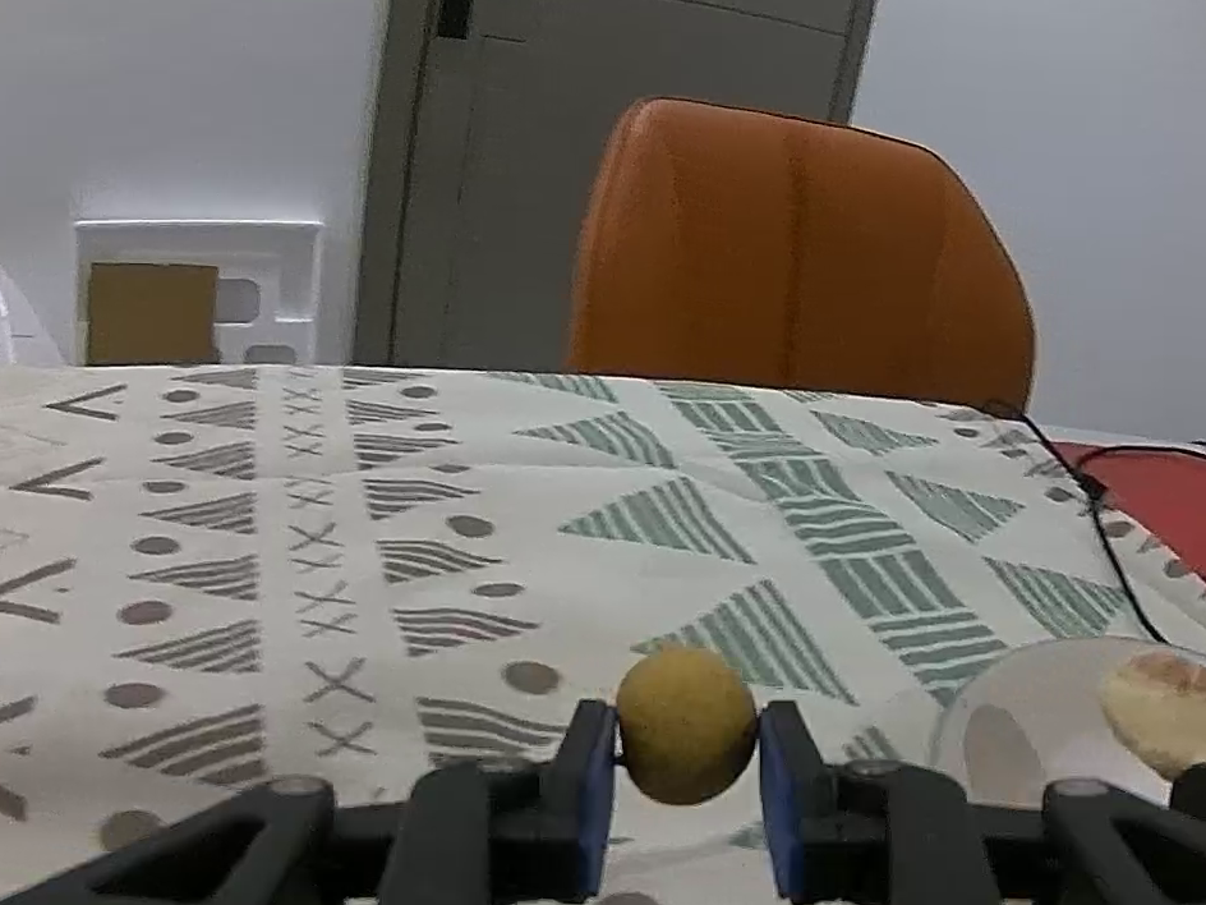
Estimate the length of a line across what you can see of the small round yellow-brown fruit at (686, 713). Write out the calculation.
Actual span ≈ 2.7 cm
Edge pixels: (678, 644), (698, 805)
Apparent span = √((698 - 678)² + (805 - 644)²) = 162 px
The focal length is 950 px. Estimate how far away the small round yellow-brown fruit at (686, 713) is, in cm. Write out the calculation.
Distance = focal length · actual span / apparent span = 950 · 2.7 / 162 = 15.8 cm
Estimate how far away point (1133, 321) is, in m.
1.10
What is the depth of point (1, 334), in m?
1.19
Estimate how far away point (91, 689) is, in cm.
23.3
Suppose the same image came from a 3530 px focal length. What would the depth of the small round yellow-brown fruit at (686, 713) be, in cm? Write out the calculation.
Distance = focal length · actual span / apparent span = 3530 · 2.7 / 162 = 58.8 cm
